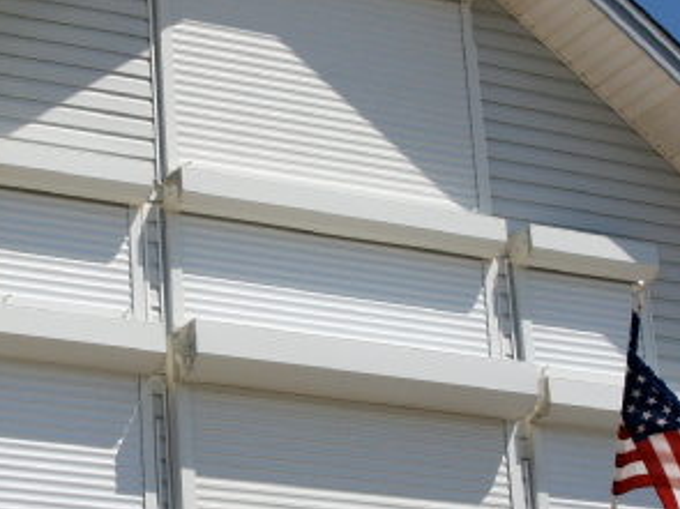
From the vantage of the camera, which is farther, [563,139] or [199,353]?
[563,139]

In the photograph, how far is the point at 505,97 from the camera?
15.2 metres

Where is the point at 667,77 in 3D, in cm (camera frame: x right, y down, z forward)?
(209, -114, 1500)

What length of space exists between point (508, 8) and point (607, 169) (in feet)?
4.11

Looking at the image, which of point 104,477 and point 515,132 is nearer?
point 104,477

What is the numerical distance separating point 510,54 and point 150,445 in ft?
13.3

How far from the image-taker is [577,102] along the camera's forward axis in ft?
50.6

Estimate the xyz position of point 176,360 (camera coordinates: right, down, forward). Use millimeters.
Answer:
(-917, 594, 13006)

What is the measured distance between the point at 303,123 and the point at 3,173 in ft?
7.16

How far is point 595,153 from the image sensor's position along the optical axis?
15332 mm

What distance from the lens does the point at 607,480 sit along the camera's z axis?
14448 millimetres

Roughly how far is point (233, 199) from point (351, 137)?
1.21m

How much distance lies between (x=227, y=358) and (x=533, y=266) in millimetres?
2545

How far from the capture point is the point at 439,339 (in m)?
14.1

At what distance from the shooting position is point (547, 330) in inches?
574

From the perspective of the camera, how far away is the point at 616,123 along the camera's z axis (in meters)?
15.5

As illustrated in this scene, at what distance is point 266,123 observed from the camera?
46.5 feet

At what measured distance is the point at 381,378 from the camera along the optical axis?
13436 millimetres

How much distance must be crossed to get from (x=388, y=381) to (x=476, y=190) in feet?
5.73

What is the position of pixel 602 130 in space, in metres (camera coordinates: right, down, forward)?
(1.73, -0.82, 15.43)
